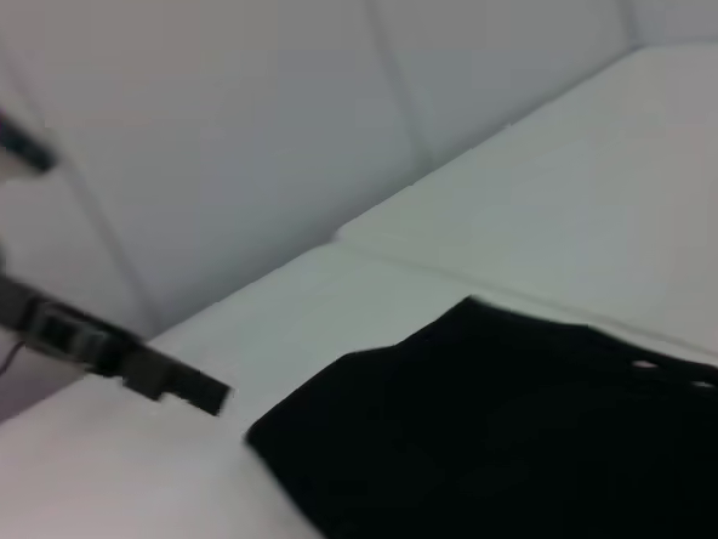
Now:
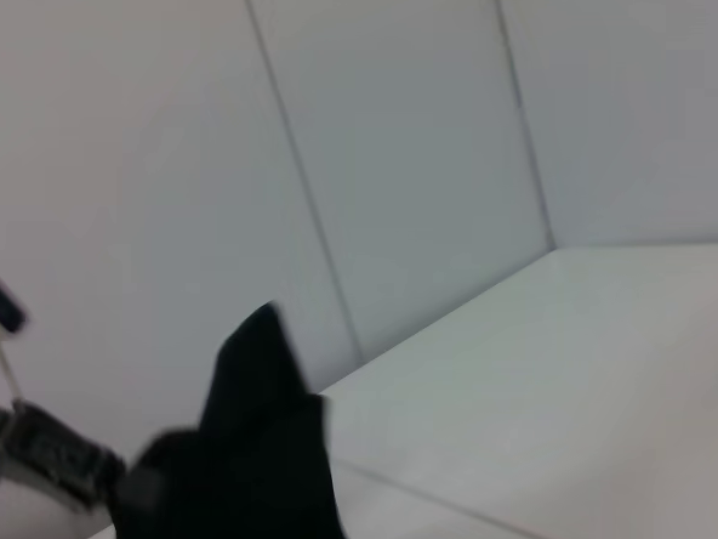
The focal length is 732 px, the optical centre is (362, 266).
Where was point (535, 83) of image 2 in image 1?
out of view
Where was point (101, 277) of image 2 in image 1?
[158, 74]
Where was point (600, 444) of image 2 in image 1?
[690, 239]
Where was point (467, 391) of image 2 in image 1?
[543, 193]
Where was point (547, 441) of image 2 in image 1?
[630, 237]
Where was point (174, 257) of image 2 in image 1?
[232, 54]
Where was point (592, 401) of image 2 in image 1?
[682, 197]
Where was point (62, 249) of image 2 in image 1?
[116, 43]
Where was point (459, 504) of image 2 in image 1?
[533, 298]
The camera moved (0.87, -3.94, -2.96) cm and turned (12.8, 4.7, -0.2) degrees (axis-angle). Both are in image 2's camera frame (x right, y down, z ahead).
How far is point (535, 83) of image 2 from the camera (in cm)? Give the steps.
Same point in image 1: out of view, so can't triangulate
Depth by eye ≈ 109.9 cm
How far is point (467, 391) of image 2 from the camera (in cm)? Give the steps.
Same point in image 1: (543, 193)
Lens distortion: small
With the camera's turn undone = (543, 193) rotated by (-12.8, -4.7, 0.2) degrees = (481, 358)
Disparity in y = 358 − 391 = -33 px
Pixels from centre = 358 − 266 = 92 px
Depth = (focal length × move down − pixels from centre × move ahead) / disparity = (732 × (-3.94) − 92 × (-2.96)) / (-33) = (-2884.08 − (-272.32)) / (-33) = -2611.76 / (-33) = 79.1 cm
